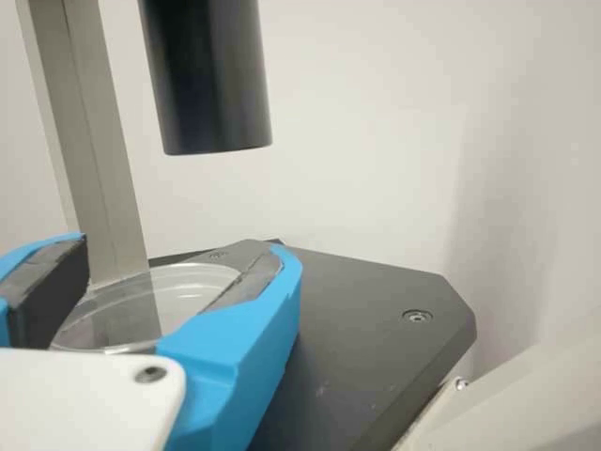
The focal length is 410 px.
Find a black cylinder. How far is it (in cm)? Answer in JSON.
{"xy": [203, 42], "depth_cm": 13.6}
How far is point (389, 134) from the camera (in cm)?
33.8
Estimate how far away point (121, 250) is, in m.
0.251
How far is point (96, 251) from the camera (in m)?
0.241
